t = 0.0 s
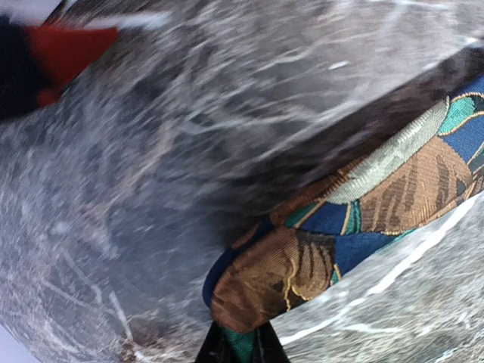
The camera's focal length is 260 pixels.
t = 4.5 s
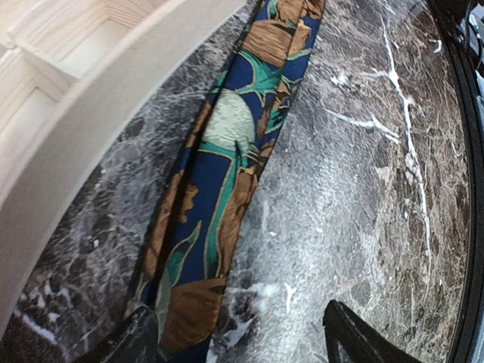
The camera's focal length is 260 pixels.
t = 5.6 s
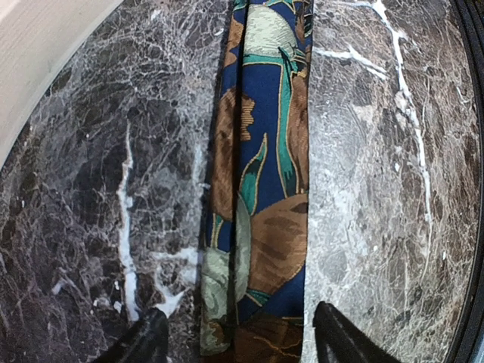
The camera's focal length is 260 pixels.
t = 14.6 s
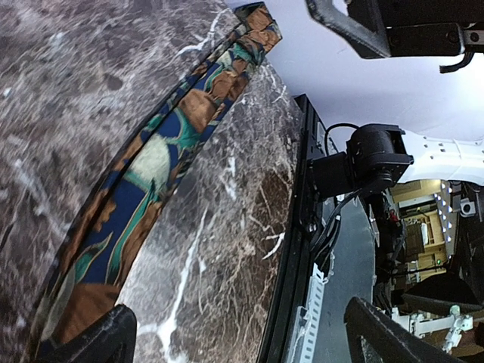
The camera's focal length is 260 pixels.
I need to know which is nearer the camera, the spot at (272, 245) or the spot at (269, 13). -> The spot at (272, 245) is nearer the lens.
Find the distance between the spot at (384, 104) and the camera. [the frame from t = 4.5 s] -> The depth is 18 cm.
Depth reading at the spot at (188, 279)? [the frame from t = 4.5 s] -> The depth is 13 cm.
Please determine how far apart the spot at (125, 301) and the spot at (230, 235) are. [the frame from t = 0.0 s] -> I get 7 cm.
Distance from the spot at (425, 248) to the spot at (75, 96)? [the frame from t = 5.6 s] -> Best guess: 22 cm.
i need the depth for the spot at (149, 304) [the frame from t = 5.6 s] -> It's roughly 10 cm from the lens.
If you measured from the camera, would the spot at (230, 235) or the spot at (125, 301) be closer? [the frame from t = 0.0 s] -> The spot at (230, 235) is closer to the camera.
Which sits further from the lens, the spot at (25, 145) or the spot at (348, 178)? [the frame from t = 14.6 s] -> Probably the spot at (348, 178).
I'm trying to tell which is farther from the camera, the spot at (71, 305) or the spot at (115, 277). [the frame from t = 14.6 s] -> the spot at (115, 277)
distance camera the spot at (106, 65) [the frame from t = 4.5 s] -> Approximately 9 cm.
